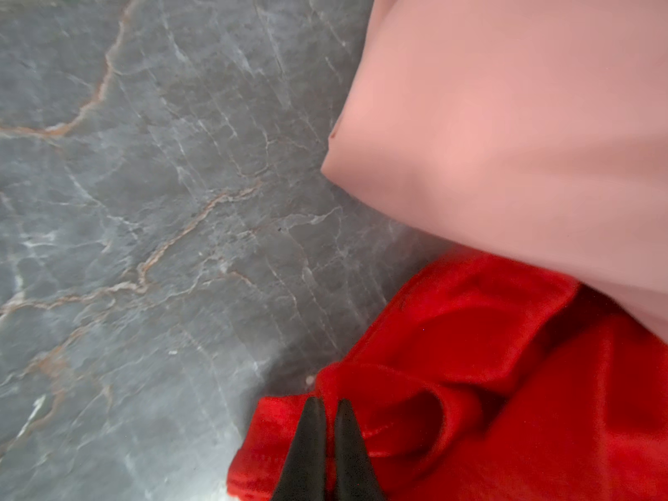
Question: Tell me which of point x=641, y=203 and point x=212, y=297 is more distant from the lens.
Answer: Point x=212, y=297.

Question: What's the camera depth reading for point x=270, y=155?
Answer: 11.8 cm.

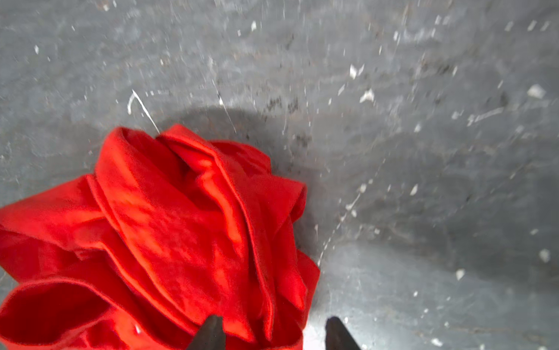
Question: Tell me which of point x=296, y=15 and point x=456, y=292 is more distant from the lens.
Answer: Point x=296, y=15.

Question: What's the camera depth reading for point x=248, y=77?
Answer: 24.7 cm.

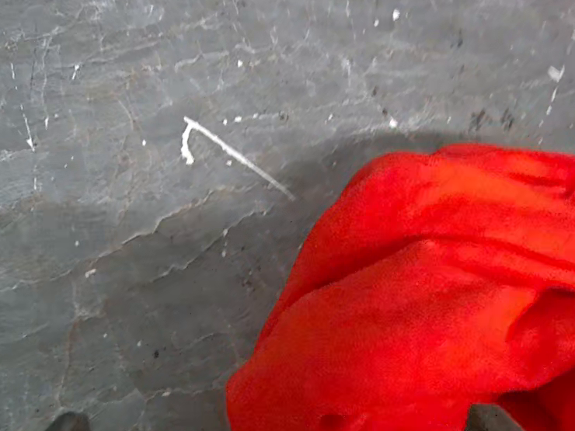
Question: Tell me which of point x=353, y=366 and point x=175, y=293 is more distant from the lens.
Answer: Point x=175, y=293.

Question: What's the camera depth reading for point x=43, y=111?
Answer: 25.7 cm.

